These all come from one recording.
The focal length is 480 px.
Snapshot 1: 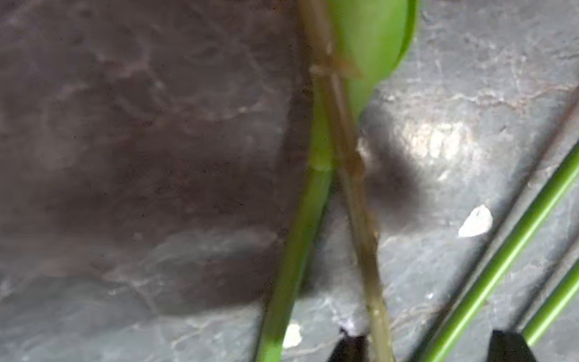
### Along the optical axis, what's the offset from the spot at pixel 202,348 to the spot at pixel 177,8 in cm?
-3.8 cm.

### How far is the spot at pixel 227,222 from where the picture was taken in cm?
9.9 cm.

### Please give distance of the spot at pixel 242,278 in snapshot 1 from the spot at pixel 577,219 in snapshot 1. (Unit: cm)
8.3 cm.

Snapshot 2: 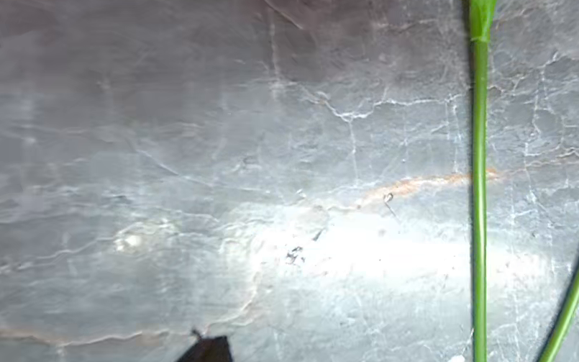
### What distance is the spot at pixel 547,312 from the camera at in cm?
19.7 cm.

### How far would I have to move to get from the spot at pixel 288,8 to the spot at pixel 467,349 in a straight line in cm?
14.5 cm.

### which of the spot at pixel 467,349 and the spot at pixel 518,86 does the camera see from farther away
The spot at pixel 467,349.

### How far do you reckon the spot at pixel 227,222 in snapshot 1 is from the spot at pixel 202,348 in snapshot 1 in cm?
2.9 cm.

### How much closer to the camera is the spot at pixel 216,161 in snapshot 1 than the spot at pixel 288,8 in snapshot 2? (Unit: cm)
6.8 cm.

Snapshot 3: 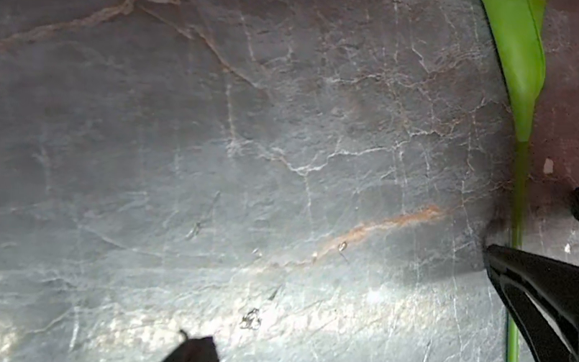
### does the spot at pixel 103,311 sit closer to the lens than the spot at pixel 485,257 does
Yes.

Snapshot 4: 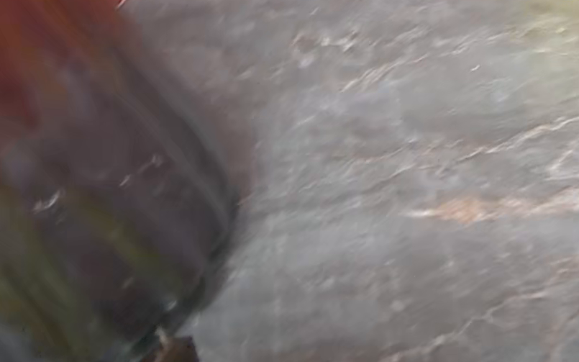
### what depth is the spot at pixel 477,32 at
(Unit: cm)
25.8 cm.

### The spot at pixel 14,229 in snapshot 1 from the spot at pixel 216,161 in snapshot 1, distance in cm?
3.1 cm.

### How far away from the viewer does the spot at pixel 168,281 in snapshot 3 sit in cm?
18.2 cm.

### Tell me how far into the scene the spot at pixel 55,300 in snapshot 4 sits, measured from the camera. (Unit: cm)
17.1 cm.

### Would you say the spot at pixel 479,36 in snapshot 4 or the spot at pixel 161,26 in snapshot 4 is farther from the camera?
The spot at pixel 161,26 in snapshot 4.

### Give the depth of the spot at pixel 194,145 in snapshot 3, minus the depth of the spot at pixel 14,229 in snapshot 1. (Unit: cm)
8.0 cm.

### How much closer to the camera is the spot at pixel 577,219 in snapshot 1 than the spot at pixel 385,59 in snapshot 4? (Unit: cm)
14.6 cm.

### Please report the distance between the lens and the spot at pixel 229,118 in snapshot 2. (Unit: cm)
17.2 cm.

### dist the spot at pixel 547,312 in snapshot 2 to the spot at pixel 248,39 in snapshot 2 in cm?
15.9 cm.

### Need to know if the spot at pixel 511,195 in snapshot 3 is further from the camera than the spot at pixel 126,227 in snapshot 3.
Yes.

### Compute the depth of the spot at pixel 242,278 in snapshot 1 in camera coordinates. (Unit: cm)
10.7 cm.

